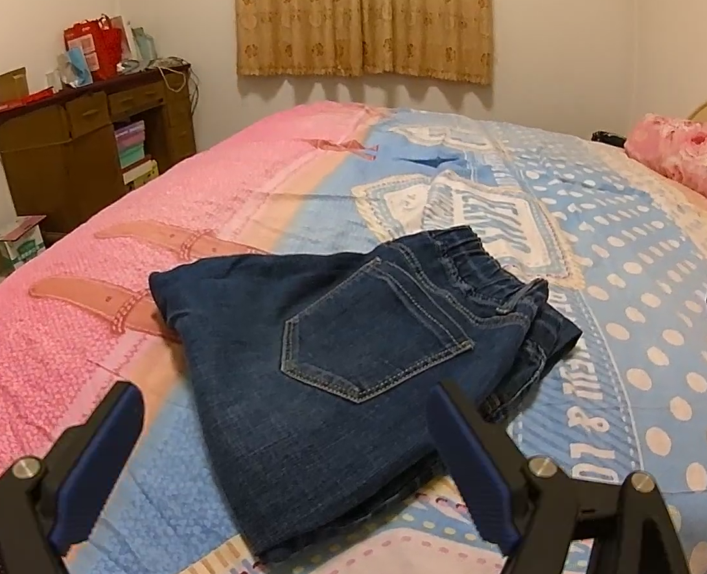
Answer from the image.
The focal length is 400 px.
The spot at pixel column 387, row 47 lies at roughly 1.911 metres from the camera.
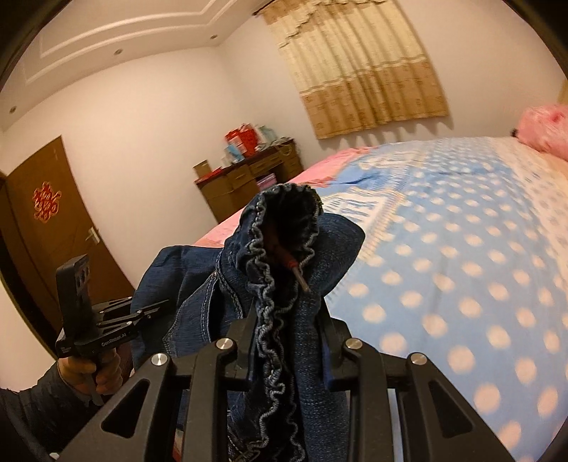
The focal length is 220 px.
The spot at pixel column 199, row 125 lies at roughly 2.177 metres from the camera.
